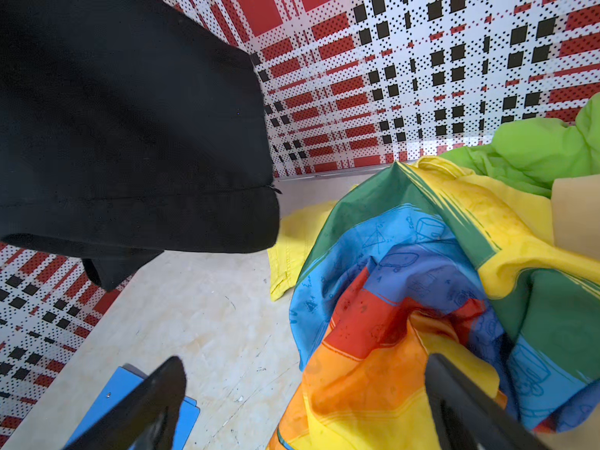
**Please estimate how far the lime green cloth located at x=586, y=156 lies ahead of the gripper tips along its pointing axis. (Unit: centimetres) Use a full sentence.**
The forward distance from the fingertips along the tool axis to the lime green cloth located at x=586, y=156 is 24.5 centimetres.

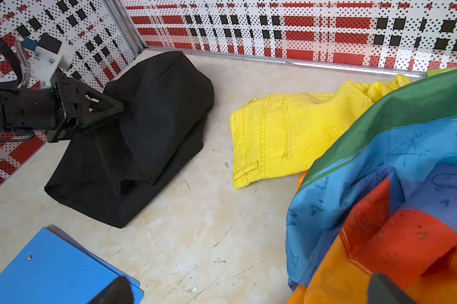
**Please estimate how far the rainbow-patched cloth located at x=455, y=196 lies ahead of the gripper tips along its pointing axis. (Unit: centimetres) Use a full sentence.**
The forward distance from the fingertips along the tool axis to the rainbow-patched cloth located at x=455, y=196 is 7.5 centimetres.

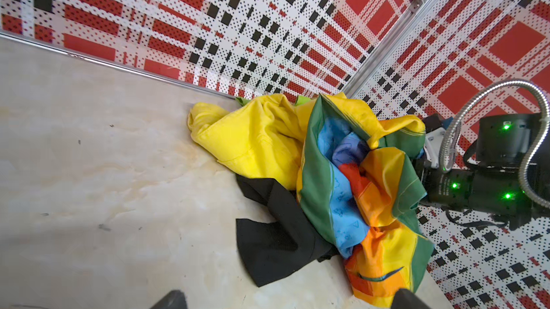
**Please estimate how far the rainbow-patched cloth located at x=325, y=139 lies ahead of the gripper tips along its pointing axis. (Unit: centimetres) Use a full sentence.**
The forward distance from the fingertips along the tool axis to the rainbow-patched cloth located at x=325, y=139 is 27.3 centimetres.

